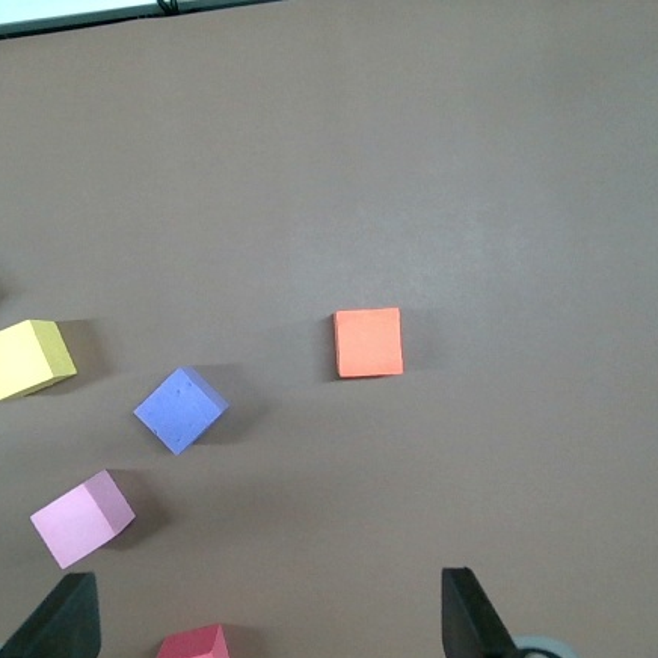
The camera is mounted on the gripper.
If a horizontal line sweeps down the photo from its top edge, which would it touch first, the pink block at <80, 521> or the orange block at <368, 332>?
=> the orange block
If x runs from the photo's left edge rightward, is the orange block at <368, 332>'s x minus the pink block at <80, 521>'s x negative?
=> no
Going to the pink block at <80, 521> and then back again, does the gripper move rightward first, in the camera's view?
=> no
